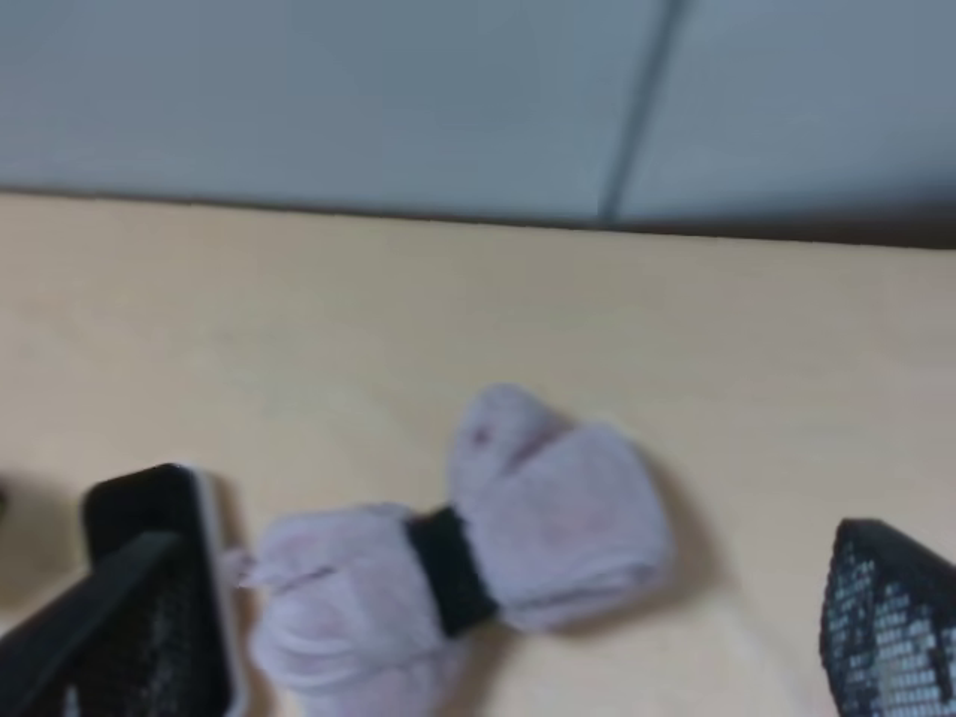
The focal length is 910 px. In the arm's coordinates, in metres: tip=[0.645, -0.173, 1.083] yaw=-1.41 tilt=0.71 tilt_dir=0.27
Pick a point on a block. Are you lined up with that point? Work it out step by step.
Block: pixel (151, 510)
Spot straight below the gripper: (526, 631)
Gap right in the picture ≈ -0.184 m
Gap up in the picture ≈ 0.059 m
Picture right, in the arm's axes = (cos(yaw), sin(yaw)) = (cos(-1.41), sin(-1.41)) = (0.160, -0.987)
Picture up, in the arm's axes = (-sin(yaw), cos(yaw)) = (0.987, 0.160)
Move = gap right × picture right + gap up × picture up = -0.184 × (0.160, -0.987) + 0.059 × (0.987, 0.160) = (0.029, 0.191) m
Goal = tip + move = (0.645, -0.173) + (0.029, 0.191) = (0.674, 0.018) m
Distance to move = √(0.029² + 0.191²) = 0.193 m
Lined up (within 0.02 m)? 0.193 ≥ 0.02, so no
